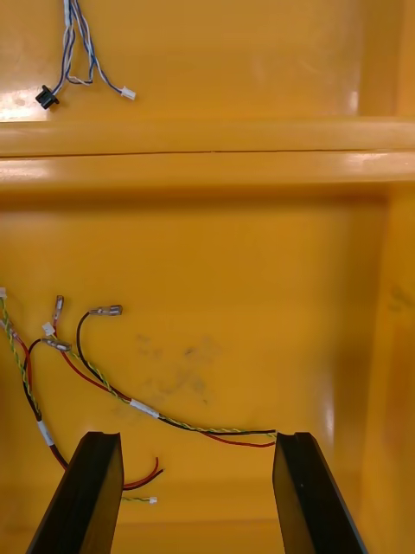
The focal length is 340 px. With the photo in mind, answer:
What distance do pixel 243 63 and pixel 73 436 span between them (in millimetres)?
289

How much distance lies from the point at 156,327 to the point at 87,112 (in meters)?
0.149

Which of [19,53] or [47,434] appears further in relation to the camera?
[47,434]

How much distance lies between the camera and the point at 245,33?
0.208 meters

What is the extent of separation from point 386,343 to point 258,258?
0.361ft

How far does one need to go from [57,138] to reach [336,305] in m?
0.206

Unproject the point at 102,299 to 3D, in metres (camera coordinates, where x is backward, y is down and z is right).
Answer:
(-0.239, 0.016, -0.068)

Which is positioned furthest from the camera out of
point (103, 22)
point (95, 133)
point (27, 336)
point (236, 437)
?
point (236, 437)

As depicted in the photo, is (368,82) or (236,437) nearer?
(368,82)

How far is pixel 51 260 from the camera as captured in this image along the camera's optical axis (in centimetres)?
23.2

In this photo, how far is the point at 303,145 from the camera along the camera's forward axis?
161 millimetres

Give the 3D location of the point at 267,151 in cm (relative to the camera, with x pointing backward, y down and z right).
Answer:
(-16.2, -6.0, 3.2)

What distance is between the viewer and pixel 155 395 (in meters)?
0.256

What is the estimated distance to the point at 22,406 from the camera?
0.835 feet

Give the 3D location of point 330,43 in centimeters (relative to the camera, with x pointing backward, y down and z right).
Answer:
(-21.0, -14.5, 8.1)

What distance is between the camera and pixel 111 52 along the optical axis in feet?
0.681

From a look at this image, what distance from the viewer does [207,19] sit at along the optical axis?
205 mm

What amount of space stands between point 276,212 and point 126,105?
119mm

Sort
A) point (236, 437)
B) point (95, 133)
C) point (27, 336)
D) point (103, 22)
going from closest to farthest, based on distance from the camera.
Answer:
point (95, 133) → point (103, 22) → point (27, 336) → point (236, 437)

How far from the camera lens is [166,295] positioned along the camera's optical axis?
0.240 meters

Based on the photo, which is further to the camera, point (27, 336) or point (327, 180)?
point (27, 336)

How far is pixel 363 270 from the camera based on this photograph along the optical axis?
0.241 meters

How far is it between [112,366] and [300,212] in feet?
0.566
